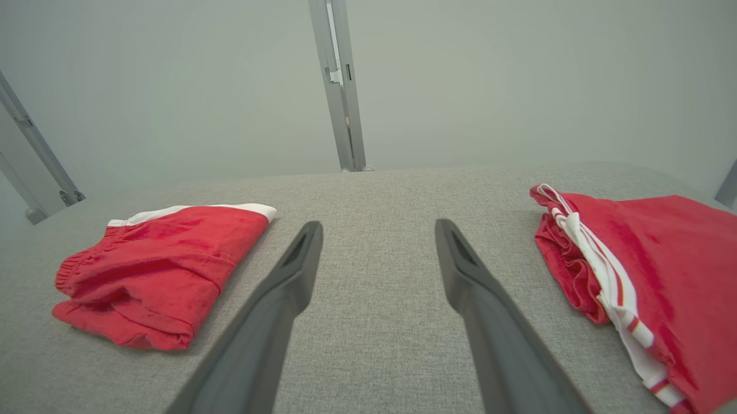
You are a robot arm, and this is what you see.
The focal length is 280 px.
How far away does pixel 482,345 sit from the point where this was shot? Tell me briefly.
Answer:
About 6.6 centimetres from the camera.
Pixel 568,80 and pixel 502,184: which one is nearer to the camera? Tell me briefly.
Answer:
Pixel 502,184 is nearer the lens.
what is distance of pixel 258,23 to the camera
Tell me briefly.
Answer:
63.5 centimetres, roughly.
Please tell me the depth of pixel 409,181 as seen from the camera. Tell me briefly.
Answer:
Roughly 41.6 centimetres from the viewpoint.
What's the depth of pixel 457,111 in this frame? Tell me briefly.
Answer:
69.2 centimetres or so.
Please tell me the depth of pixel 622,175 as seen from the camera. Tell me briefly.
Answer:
Maybe 38.2 centimetres.
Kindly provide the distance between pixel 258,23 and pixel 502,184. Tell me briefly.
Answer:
I get 63.4 centimetres.
